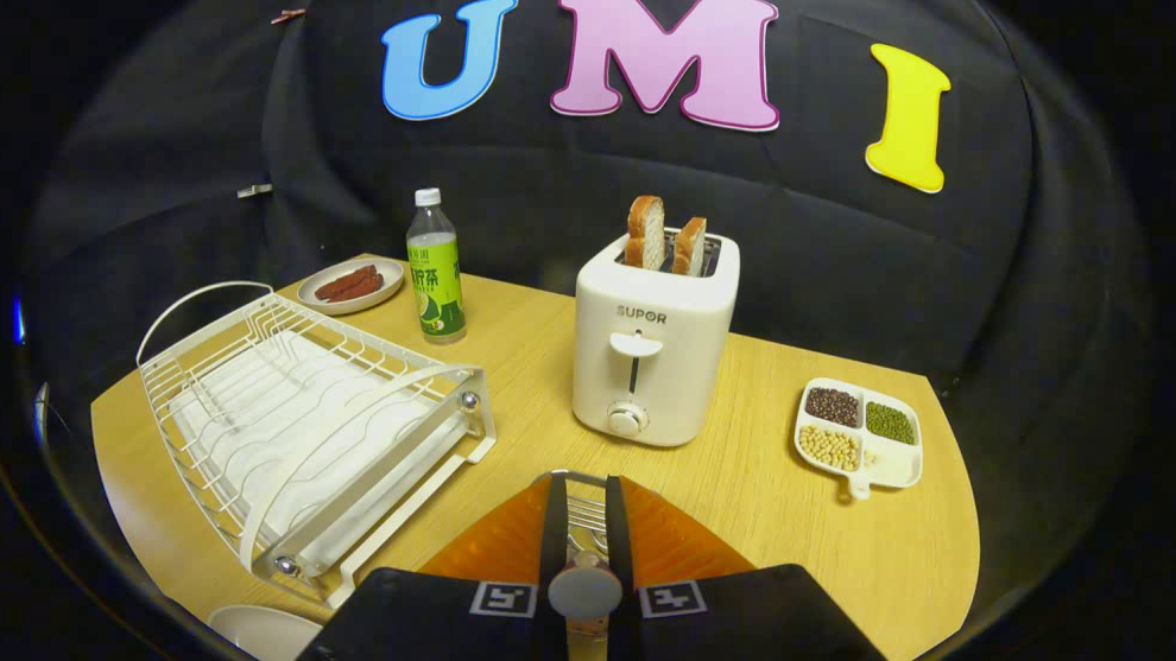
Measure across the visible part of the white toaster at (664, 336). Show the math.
True span ~ 11.1 cm
Edges: (577, 325), (724, 345)
Span in the image = sqrt((724 - 577)**2 + (345 - 325)**2) = 148 px
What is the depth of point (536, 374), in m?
0.43
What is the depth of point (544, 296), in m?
0.60
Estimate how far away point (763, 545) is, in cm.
22.1
